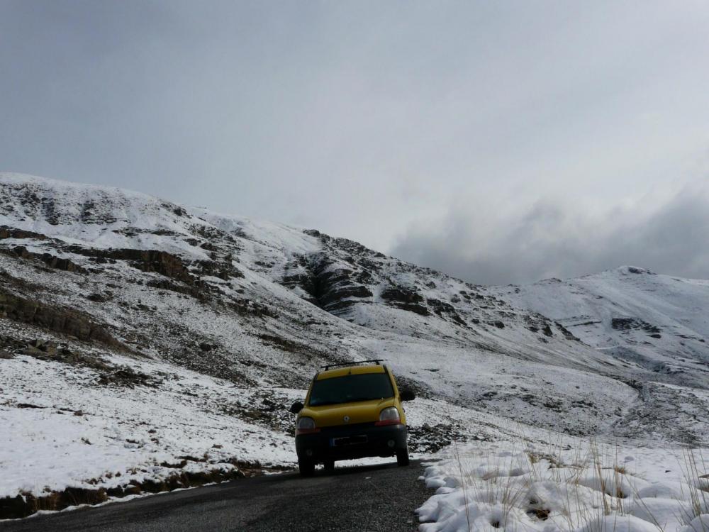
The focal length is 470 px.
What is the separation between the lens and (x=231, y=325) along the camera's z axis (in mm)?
58156

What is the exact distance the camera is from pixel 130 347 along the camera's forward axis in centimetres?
3675

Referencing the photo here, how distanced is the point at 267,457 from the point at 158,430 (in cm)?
341

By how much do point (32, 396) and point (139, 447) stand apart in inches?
247

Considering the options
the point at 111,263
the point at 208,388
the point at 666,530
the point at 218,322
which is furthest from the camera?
the point at 111,263

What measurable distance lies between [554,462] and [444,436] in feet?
50.8

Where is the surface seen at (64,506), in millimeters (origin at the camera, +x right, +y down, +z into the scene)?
(-5106, 4231, 8305)

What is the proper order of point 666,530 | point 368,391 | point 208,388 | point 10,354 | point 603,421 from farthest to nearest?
1. point 603,421
2. point 208,388
3. point 10,354
4. point 368,391
5. point 666,530

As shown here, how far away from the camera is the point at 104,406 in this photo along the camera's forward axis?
54.4 ft

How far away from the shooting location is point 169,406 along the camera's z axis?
19672 millimetres

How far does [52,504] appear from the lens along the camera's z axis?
814 centimetres

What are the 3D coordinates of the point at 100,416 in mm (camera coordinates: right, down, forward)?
(-7920, 4695, 14680)

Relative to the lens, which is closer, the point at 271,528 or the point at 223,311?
the point at 271,528

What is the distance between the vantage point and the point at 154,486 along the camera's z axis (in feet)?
32.6

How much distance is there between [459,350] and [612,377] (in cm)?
2507

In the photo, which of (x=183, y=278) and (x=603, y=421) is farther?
(x=183, y=278)

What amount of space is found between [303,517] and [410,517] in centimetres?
113

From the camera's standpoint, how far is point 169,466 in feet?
36.2

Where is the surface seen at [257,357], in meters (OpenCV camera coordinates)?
(-9.85, 9.35, 47.97)

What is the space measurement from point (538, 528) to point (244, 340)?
51873 mm

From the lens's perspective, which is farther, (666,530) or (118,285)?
(118,285)

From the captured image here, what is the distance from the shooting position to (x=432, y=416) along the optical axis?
88.9 ft

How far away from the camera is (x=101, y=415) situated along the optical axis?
49.1ft
